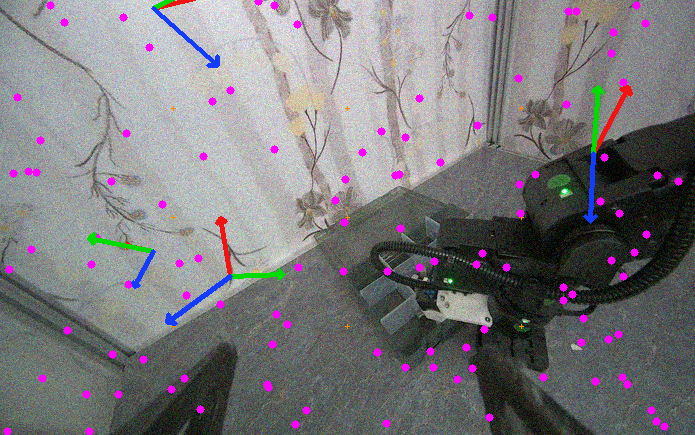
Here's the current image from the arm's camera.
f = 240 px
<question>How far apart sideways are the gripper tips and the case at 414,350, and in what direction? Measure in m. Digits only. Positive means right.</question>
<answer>+0.097</answer>
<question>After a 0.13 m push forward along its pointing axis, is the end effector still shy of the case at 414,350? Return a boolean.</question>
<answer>true</answer>
